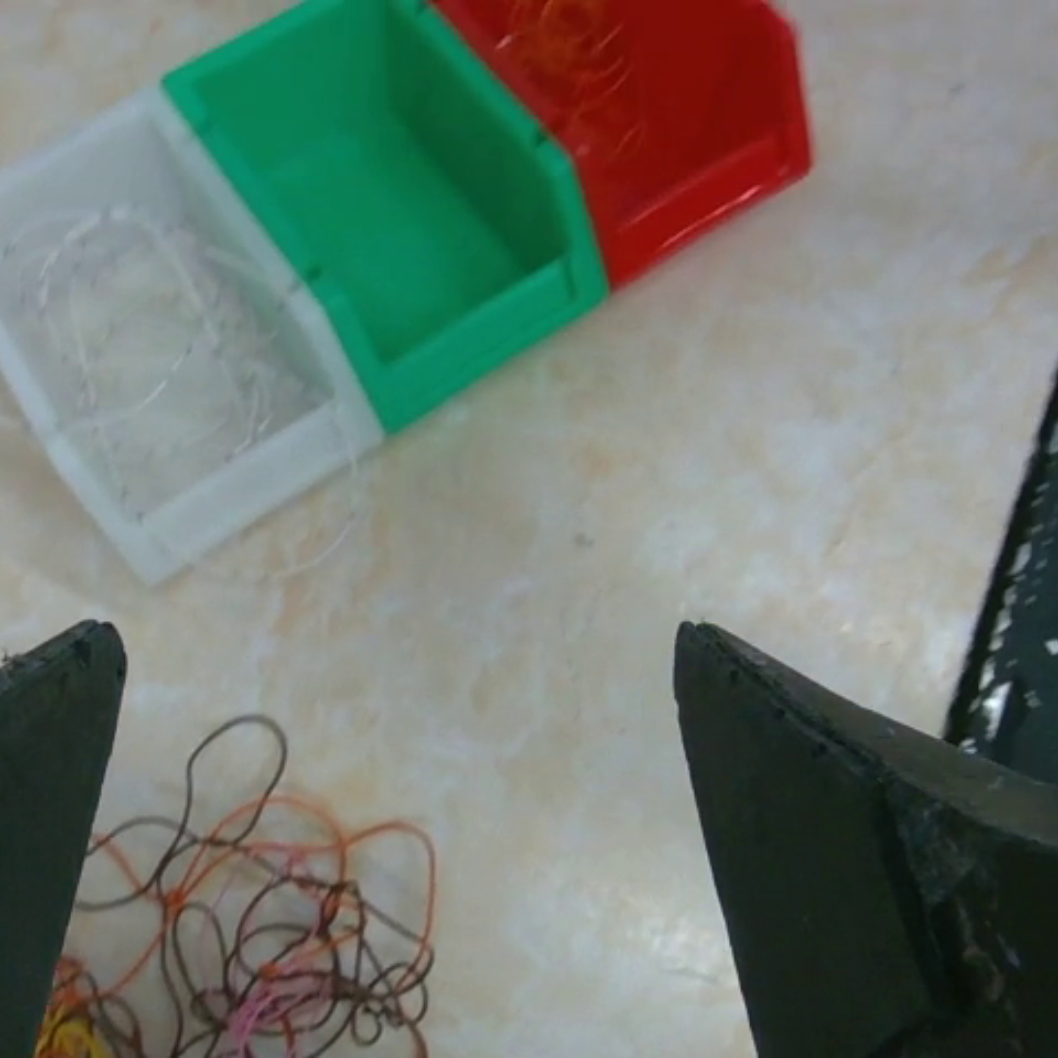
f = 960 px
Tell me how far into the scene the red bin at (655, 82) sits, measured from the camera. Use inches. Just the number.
18.7
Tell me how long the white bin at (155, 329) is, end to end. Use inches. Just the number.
7.2
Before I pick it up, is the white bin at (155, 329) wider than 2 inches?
Yes
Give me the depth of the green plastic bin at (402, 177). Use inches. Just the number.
19.0
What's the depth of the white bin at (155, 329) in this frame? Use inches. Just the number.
18.2
